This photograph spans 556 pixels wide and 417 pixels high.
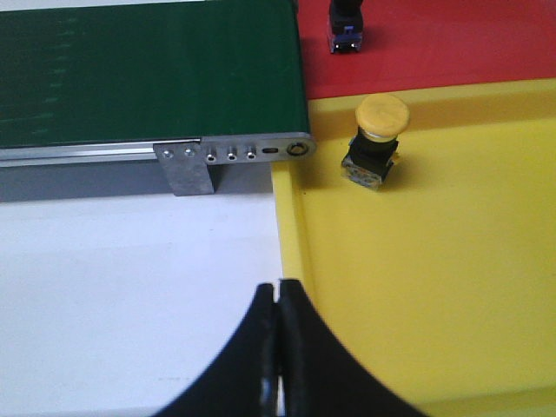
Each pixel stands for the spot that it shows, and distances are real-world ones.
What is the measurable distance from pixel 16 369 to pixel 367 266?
254mm

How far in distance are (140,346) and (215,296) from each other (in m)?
0.06

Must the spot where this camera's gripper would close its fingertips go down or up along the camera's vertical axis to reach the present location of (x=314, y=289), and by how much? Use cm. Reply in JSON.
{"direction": "down", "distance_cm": 3.5}

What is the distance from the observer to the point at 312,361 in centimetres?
7.5

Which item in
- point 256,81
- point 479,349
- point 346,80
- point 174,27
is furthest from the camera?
point 346,80

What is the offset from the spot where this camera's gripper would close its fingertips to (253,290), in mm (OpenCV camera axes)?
(-19, 36, 199)

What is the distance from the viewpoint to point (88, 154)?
0.993 feet

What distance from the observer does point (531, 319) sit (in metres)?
0.30

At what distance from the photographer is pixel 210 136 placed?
29.9 centimetres

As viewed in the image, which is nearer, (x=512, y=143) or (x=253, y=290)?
(x=253, y=290)

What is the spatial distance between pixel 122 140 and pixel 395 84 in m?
0.26

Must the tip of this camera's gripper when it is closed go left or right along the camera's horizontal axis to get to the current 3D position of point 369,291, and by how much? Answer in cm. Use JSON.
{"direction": "right", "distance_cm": 6.5}

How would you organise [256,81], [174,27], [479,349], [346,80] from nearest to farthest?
[479,349]
[256,81]
[174,27]
[346,80]

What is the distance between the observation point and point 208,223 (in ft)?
1.13

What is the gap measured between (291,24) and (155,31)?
0.370 feet

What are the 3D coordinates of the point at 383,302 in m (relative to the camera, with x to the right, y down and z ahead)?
(0.077, 0.074, 0.306)

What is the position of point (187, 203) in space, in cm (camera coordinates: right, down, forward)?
(-7.3, 0.4, 35.4)

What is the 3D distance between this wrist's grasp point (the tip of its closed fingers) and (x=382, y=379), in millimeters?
198

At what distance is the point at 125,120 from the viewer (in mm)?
308

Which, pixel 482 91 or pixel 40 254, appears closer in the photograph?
pixel 40 254

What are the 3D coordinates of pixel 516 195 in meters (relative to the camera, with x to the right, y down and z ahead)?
(0.194, -0.002, 0.347)

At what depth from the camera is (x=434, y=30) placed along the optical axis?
0.46m

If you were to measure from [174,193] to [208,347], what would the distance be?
0.13 meters

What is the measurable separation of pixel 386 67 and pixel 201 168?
8.85 inches

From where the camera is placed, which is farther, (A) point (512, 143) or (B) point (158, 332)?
(A) point (512, 143)

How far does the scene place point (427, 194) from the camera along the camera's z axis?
1.150 feet

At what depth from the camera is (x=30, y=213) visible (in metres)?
0.35
